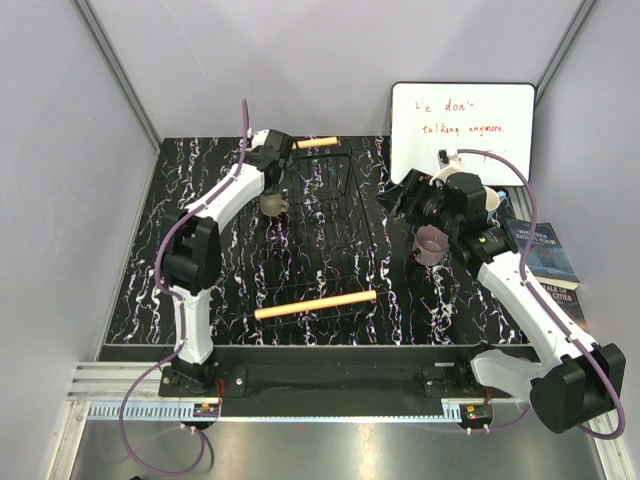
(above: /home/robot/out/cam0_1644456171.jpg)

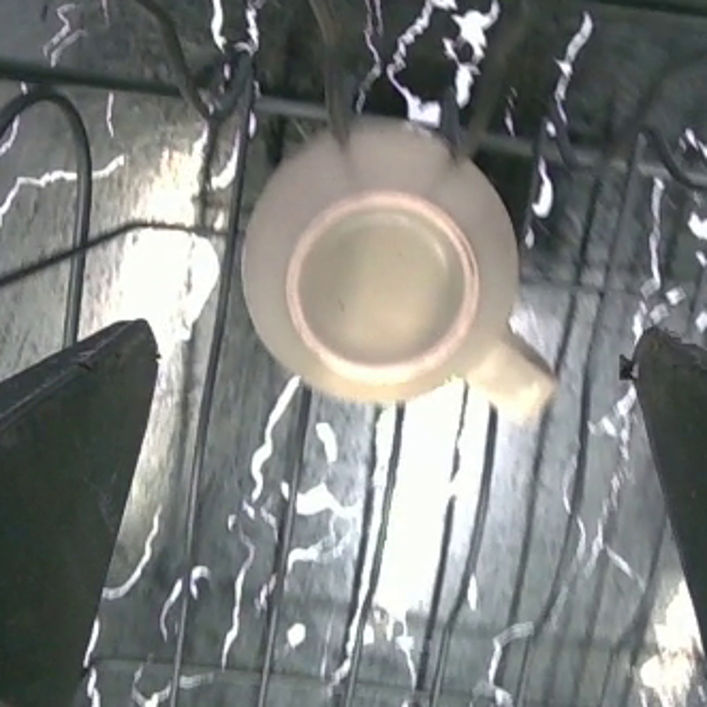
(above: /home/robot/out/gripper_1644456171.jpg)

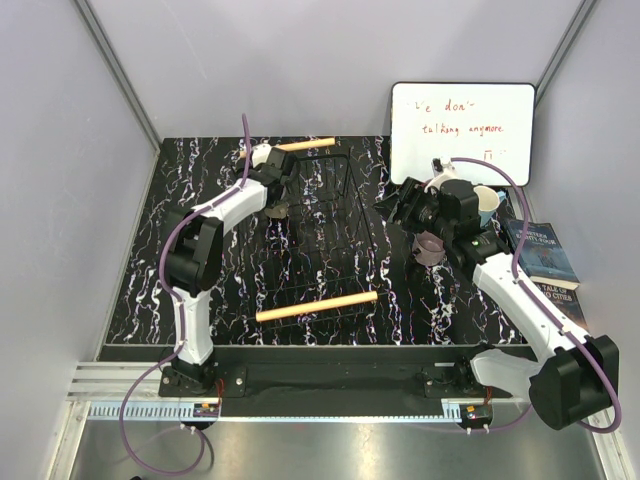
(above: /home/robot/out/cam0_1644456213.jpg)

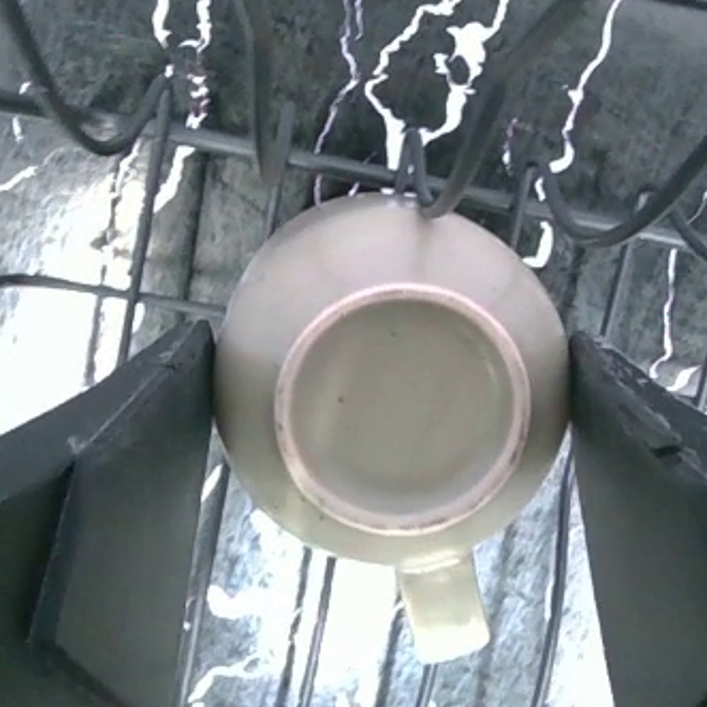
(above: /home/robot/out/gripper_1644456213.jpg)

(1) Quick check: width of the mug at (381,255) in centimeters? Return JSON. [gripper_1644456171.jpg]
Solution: {"answer_cm": 6.0}
